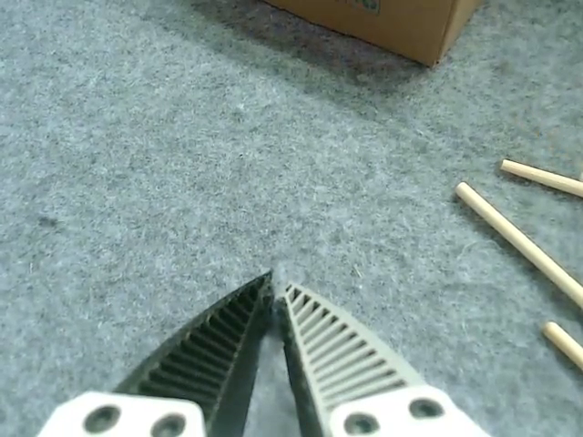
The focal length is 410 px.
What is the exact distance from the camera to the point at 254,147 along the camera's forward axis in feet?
0.652

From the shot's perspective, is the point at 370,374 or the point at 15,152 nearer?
the point at 370,374

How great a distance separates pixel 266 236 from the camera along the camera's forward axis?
0.180 meters

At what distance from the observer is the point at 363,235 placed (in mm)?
175

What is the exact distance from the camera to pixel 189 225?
0.186 meters

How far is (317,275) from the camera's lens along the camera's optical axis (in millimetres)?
171

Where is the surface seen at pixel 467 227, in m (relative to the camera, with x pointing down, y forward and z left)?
(0.004, 0.172, -0.074)

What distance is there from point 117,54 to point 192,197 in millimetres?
106

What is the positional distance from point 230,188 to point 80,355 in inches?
3.67

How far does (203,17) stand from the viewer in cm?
23.8

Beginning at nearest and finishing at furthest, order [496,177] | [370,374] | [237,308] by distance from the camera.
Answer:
[370,374] < [237,308] < [496,177]

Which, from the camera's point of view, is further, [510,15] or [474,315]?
[510,15]

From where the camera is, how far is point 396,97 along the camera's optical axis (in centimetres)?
20.2

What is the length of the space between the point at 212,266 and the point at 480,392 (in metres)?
0.114

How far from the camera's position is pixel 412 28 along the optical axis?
7.63 inches

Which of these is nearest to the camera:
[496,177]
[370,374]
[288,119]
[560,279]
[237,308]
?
[370,374]

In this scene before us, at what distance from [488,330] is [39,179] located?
213 mm

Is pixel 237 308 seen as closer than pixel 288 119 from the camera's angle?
Yes

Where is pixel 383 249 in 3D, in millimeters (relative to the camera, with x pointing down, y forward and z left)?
(13, 172, -38)

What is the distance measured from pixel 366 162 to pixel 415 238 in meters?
0.042

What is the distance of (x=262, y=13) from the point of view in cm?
23.4

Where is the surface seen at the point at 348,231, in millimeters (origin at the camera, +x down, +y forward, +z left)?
(6, 177, -24)

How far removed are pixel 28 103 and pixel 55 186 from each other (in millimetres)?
59
